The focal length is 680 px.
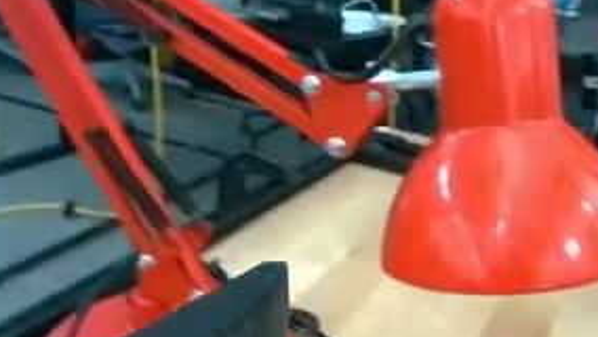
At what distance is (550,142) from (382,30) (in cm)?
208.7

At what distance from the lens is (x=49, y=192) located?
2925mm

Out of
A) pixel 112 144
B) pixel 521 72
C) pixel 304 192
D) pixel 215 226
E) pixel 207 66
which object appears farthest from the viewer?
pixel 304 192

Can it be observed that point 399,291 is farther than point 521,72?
Yes

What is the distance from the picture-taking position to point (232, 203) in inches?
26.26

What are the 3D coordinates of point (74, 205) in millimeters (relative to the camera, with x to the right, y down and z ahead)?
(-852, 145, 2836)

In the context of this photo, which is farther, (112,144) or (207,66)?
(112,144)

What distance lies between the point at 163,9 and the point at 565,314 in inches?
15.37

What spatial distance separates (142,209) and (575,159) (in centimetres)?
24.4

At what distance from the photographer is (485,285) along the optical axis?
26.3cm

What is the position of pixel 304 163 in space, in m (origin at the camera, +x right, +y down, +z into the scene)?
(0.009, -0.006, 0.768)

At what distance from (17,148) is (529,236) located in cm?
337.2

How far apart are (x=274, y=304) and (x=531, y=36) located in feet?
0.734

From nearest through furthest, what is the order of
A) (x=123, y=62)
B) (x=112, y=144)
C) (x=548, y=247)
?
1. (x=548, y=247)
2. (x=112, y=144)
3. (x=123, y=62)

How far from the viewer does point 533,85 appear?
0.919 ft

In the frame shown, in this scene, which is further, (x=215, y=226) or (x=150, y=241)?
(x=215, y=226)

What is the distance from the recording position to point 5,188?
2915 mm

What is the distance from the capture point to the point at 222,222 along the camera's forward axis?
2.071ft

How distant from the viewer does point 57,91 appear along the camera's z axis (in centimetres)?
41.2

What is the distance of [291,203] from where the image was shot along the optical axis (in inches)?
27.98

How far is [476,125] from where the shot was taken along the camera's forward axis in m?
0.285

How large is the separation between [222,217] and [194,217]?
0.217 meters

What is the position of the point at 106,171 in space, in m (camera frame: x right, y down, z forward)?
(-0.106, 0.002, 0.410)
